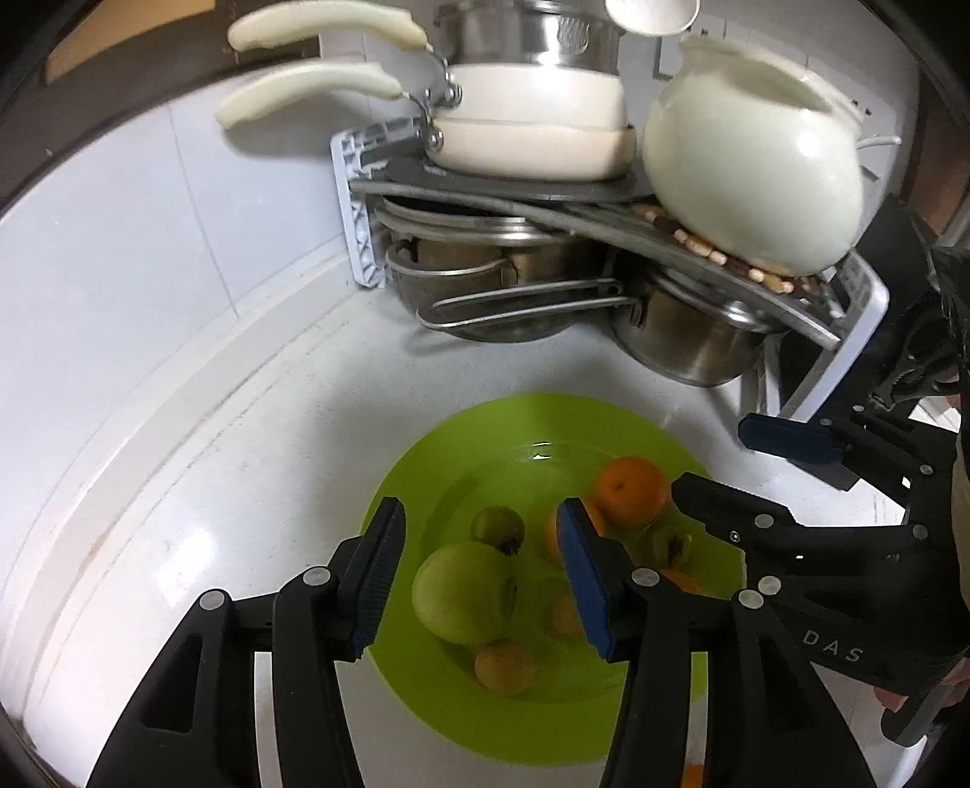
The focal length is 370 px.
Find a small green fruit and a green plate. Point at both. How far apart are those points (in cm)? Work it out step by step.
Small green fruit: at (498, 526), depth: about 18.0 cm
Green plate: at (423, 711), depth: about 13.0 cm
Difference in the image plane: about 8.8 cm
Depth difference = 18.0 - 13.0 = 5.0 cm
Total distance = sqrt(difference in the image plane^2 + depth difference^2) = sqrt(8.8^2 + 5.0^2) = 10.1 cm
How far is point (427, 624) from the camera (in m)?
0.146
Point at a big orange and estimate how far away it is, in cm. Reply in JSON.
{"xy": [631, 488], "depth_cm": 18.5}
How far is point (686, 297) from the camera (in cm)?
22.5
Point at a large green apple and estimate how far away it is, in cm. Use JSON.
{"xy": [464, 591], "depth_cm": 14.2}
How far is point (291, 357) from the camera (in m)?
0.300
